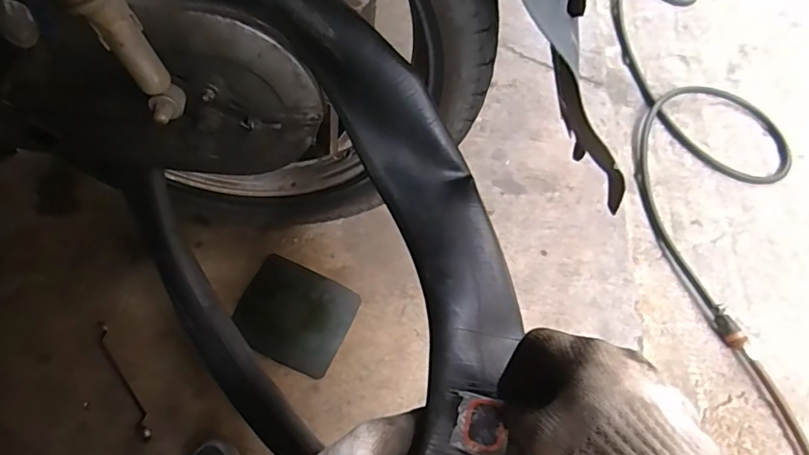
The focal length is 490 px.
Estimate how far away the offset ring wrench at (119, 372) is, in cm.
68.4
